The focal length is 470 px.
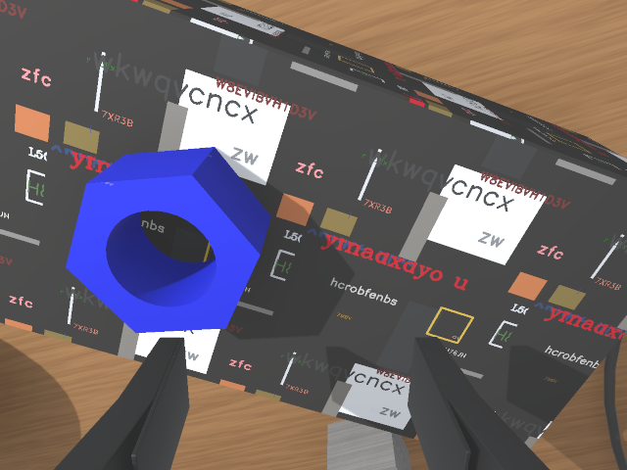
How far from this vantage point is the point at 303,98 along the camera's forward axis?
108 millimetres

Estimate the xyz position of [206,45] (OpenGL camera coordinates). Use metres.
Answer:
(-0.023, 0.041, -0.103)

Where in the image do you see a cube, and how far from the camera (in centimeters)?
(364, 448), 23.3 centimeters

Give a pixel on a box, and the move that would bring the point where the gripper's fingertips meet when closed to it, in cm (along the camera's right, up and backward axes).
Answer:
(341, 195), offset (1.0, 4.0, -1.5)

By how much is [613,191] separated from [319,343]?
0.282 ft

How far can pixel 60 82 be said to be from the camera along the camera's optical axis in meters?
0.108

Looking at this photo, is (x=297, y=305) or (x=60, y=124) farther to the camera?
(x=297, y=305)

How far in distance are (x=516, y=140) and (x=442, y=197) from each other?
21mm

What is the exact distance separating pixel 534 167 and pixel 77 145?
0.360 feet

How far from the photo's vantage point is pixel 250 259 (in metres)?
0.104

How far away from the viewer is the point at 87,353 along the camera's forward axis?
24.1cm

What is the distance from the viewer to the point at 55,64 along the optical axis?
10.7 centimetres

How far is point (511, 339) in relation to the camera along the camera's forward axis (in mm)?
136

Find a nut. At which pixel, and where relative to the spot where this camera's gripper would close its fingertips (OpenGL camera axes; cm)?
(145,269), offset (-3.9, 2.1, -1.5)

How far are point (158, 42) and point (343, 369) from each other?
0.101m

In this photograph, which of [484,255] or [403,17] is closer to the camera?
[484,255]

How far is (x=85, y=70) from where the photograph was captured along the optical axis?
0.107 m

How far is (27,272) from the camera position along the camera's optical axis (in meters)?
0.132

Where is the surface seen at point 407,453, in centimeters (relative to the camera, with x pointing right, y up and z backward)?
(5.0, -11.8, -25.5)

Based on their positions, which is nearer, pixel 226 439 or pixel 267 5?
pixel 267 5
